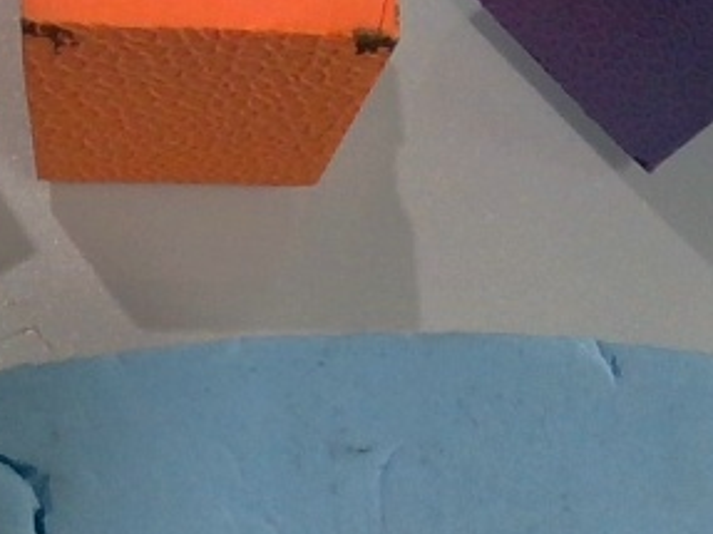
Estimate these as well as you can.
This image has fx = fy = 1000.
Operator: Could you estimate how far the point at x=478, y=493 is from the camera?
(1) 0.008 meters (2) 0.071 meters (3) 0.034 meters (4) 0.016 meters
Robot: 2
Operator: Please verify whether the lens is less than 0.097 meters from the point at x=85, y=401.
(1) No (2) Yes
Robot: 2
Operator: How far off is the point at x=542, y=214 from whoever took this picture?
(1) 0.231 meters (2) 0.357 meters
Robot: 1
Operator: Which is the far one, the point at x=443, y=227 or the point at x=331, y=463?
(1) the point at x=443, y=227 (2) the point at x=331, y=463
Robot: 1
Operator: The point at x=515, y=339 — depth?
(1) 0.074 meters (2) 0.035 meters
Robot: 1
